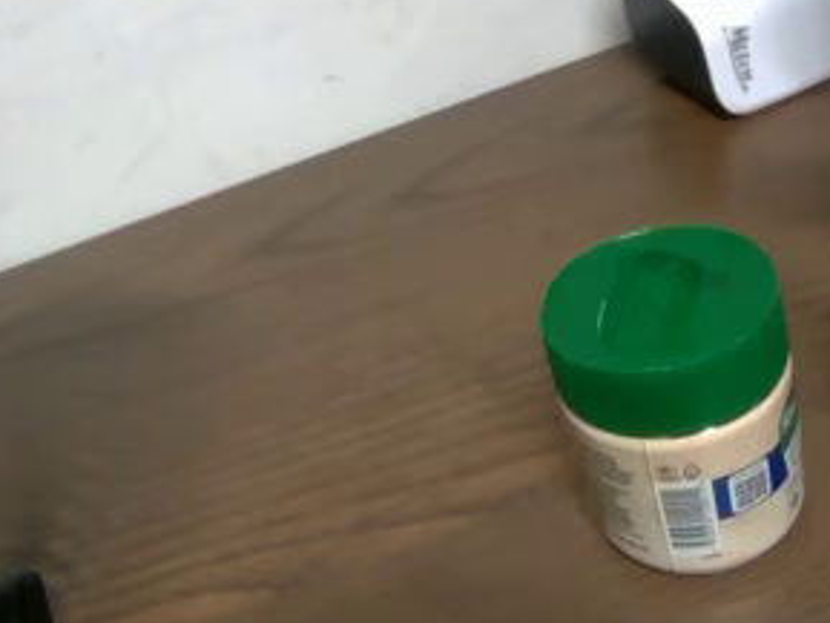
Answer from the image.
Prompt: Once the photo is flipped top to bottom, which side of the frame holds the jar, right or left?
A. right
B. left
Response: A

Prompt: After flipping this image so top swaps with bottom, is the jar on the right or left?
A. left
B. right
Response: B

